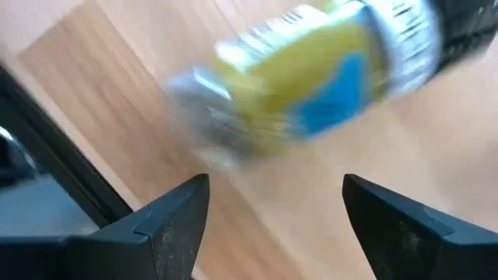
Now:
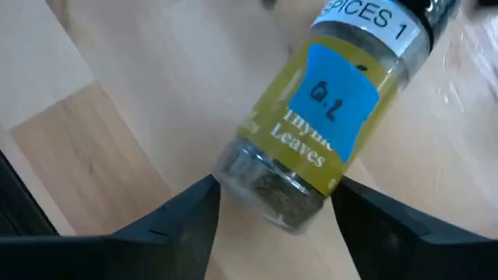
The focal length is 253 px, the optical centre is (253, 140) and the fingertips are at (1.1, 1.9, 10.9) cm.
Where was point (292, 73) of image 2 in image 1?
out of view
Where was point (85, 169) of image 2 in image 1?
[94, 91]
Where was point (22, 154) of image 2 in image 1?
[36, 80]
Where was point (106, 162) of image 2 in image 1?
[113, 82]
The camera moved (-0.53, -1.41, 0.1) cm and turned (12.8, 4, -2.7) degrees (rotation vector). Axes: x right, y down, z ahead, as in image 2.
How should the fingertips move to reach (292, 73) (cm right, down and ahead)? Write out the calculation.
In image 1: out of view, so can't triangulate
Depth by eye ≈ 9.0 cm
Right of the camera = (x - centre x) * depth / focal length = (292 - 253) * 9.0 / 253 = 1.4 cm
Down from the camera = (y - centre y) * depth / focal length = (73 - 140) * 9.0 / 253 = -2.4 cm
From the fingertips = (right, down, depth) - fingertips = (1.4, -2.4, 9.0) - (1.1, 1.9, 10.9) = (0.3, -4.3, -1.9) cm
Would closing now pinch that exact spot? no
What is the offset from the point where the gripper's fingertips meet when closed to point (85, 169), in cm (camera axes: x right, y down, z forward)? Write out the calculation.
In image 1: (94, 91)
Lens distortion: small
Corrected for the turn = (94, 91) rotated by (-12.8, -4, 2.7) degrees = (73, 139)
Shift in y = 139 - 169 = -30 px
Pixels from centre = 139 - 140 = -1 px
Depth = (focal length * move down - pixels from centre * move ahead) / shift = (253 * (-1.41) - (-1) * 0.1) / (-30) = (-356.73 - (-0.1)) / (-30) = -356.63 / (-30) = 11.9 cm
Right of the camera = (x - centre x) * depth / focal length = (85 - 253) * 11.9 / 253 = -7.9 cm
Down from the camera = (y - centre y) * depth / focal length = (169 - 140) * 11.9 / 253 = 1.4 cm
From the fingertips = (right, down, depth) - fingertips = (-7.9, 1.4, 11.9) - (1.1, 1.9, 10.9) = (-9.0, -0.5, 1.0) cm
Would closing now pinch that exact spot? no
